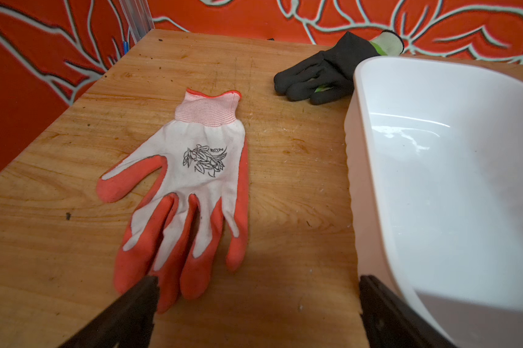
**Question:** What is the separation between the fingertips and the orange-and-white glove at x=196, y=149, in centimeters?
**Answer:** 13.3 cm.

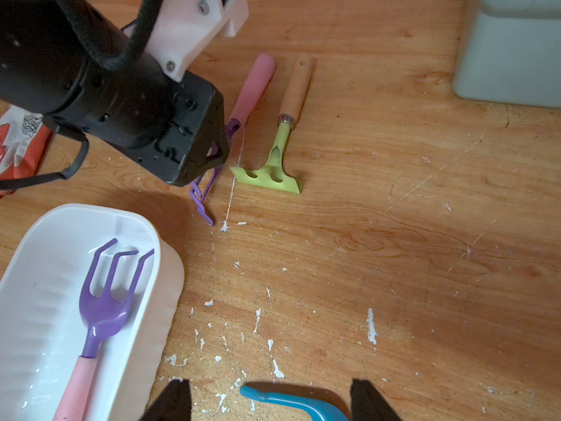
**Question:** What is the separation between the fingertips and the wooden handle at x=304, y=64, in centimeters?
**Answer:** 34.9 cm.

